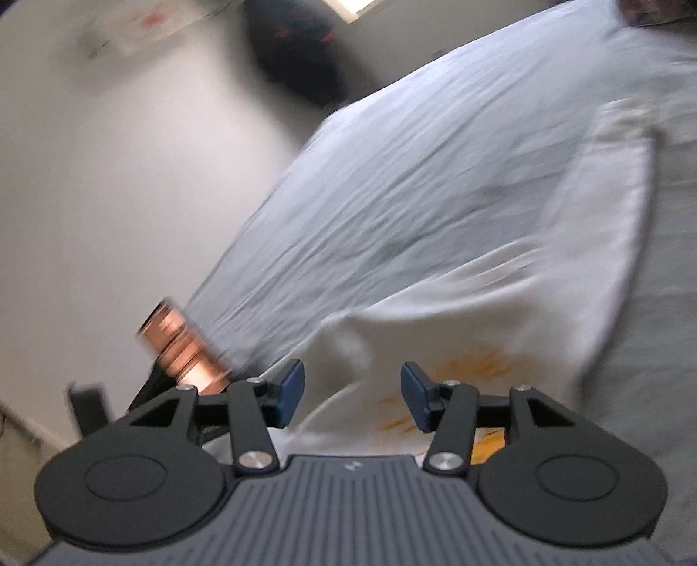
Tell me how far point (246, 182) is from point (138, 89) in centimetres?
96.7

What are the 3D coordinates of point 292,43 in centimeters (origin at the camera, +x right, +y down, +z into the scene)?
(-40.6, -168.8, 172.0)

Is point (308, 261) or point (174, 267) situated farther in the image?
point (174, 267)

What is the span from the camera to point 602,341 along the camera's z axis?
155 millimetres

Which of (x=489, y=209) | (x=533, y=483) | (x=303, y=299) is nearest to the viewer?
(x=533, y=483)

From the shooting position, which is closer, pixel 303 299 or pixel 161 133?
pixel 303 299

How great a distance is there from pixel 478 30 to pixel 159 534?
7.963 ft

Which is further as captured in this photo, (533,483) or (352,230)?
(352,230)

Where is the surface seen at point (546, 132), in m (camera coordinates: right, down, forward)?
(0.242, -0.195, 0.315)

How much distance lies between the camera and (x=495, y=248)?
272mm

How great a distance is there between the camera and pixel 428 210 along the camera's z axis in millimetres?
388

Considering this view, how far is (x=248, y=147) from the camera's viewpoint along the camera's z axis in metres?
1.899

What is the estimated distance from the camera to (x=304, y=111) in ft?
7.227

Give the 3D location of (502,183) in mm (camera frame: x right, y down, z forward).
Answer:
(168, -118, 320)

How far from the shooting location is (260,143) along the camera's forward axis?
6.422 ft

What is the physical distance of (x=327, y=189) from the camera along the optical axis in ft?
2.393

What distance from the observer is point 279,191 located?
1.110m

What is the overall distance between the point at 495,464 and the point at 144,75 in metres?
2.269

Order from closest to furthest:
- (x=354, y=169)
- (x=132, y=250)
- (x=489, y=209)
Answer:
(x=489, y=209) → (x=354, y=169) → (x=132, y=250)

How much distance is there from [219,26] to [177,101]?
2.802 feet

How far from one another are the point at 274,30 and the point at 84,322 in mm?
2120

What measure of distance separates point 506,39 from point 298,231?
0.864 metres

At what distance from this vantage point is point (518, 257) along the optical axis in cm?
24.7
